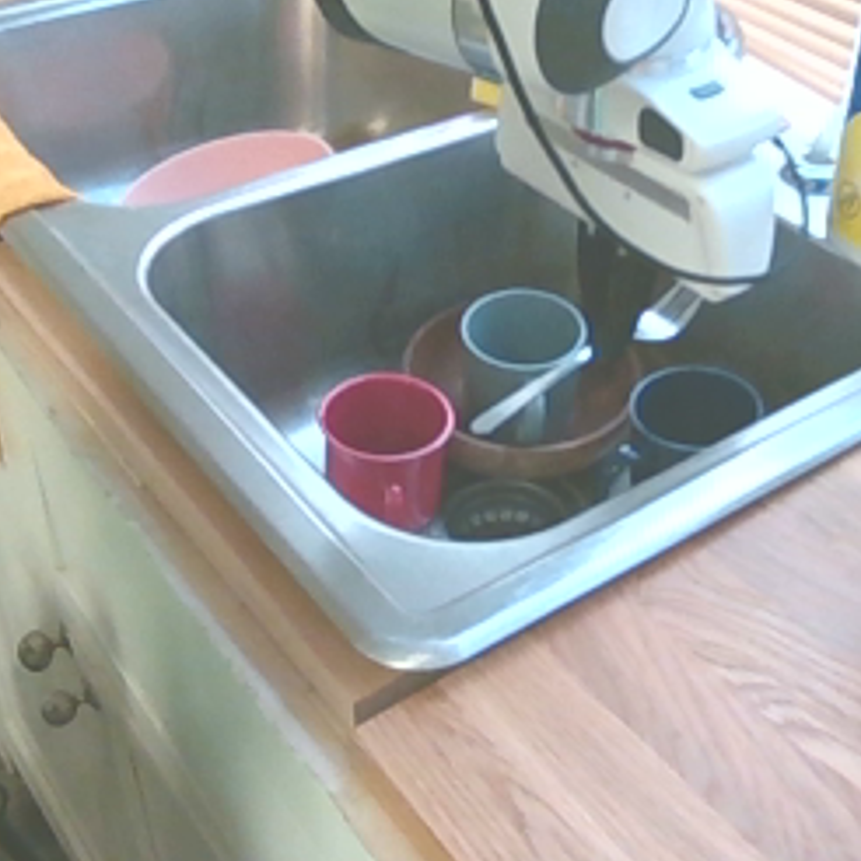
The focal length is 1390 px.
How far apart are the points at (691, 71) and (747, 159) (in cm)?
5.4
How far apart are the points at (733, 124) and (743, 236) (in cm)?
5.9
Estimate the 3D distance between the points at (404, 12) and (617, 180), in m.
0.178
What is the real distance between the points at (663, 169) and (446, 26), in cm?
14.9
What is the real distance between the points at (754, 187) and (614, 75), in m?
0.121
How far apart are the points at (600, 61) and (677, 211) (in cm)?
14.1
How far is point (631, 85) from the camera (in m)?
0.704
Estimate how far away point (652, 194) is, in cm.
74.8
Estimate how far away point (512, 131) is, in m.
0.832
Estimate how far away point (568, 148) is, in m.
0.795
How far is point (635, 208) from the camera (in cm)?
76.1
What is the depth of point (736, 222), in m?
0.709
